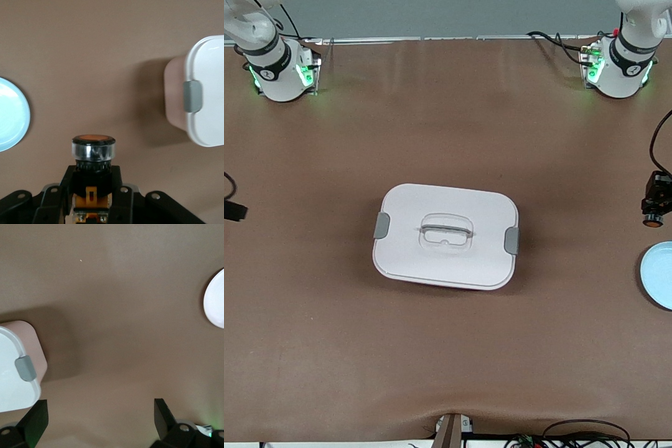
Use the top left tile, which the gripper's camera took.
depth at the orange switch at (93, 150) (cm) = 13.7
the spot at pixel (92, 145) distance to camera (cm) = 13.8
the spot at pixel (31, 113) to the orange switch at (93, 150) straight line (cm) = 36.5
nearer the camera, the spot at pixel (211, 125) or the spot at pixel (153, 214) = spot at pixel (153, 214)
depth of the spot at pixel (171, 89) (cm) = 47.3
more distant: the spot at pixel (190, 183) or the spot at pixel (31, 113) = spot at pixel (190, 183)
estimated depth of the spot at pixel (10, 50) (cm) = 42.0
